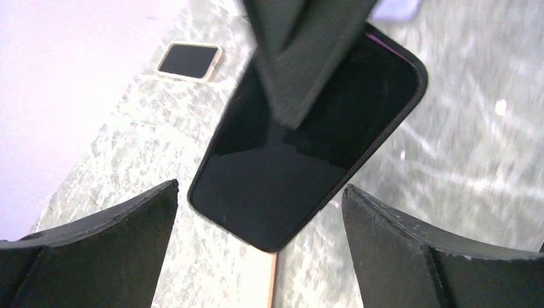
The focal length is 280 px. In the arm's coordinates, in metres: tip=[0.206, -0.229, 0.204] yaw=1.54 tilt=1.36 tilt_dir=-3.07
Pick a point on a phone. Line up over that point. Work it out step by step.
Phone: pixel (274, 171)
Spot straight below the gripper: (274, 197)
Offset right in the image ≈ 0.006 m
Offset up in the image ≈ 0.012 m
Image right, in the arm's axes = (cos(yaw), sin(yaw)) = (cos(1.54), sin(1.54)) = (0.031, 1.000)
Image up, in the arm's axes = (-sin(yaw), cos(yaw)) = (-1.000, 0.031)
Move = offset right × image right + offset up × image up = 0.006 × (0.031, 1.000) + 0.012 × (-1.000, 0.031) = (-0.012, 0.006) m
Goal = tip + move = (0.206, -0.229) + (-0.012, 0.006) = (0.194, -0.223) m
Distance to move = √((-0.012)² + 0.006²) = 0.013 m
Lined up to begin with (within 0.02 m)? 0.013 < 0.02, so yes
